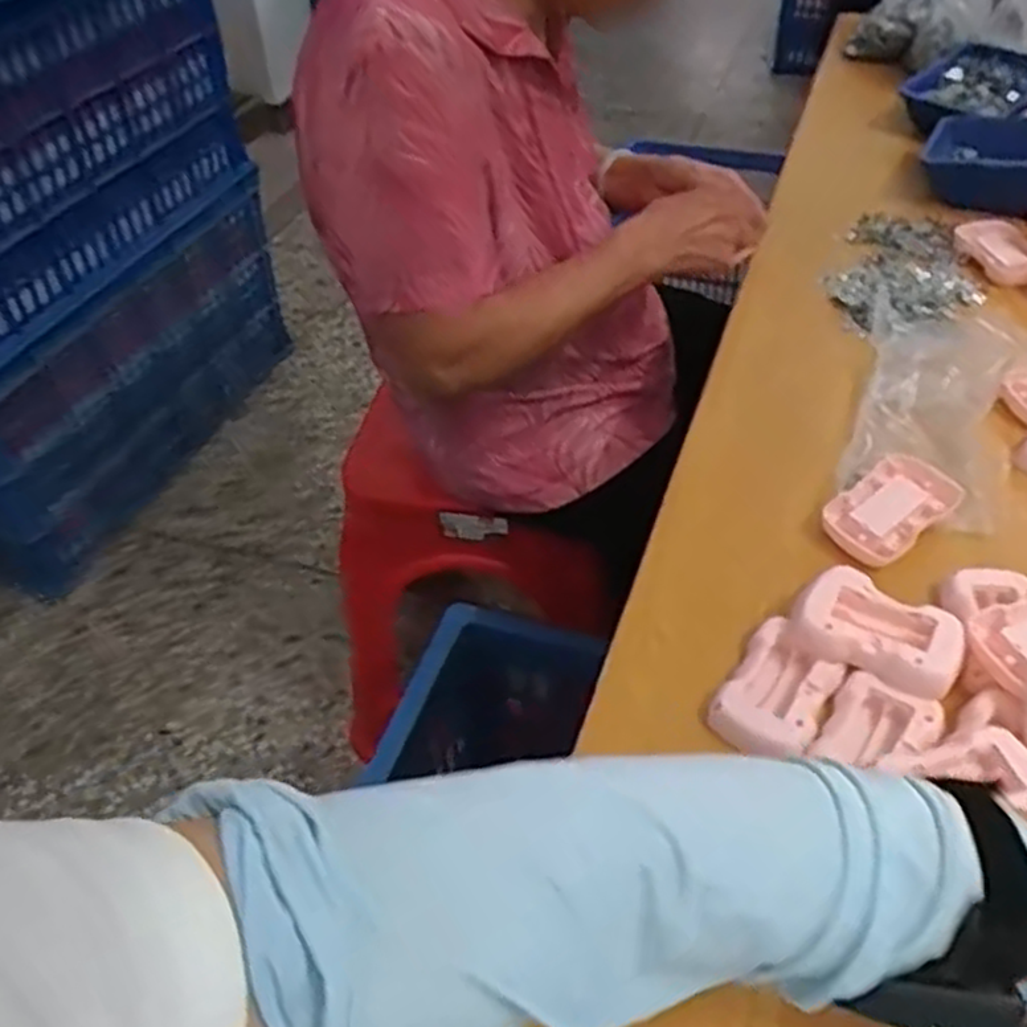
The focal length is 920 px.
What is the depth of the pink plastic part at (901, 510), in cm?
60.2
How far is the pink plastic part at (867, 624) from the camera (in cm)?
51.4
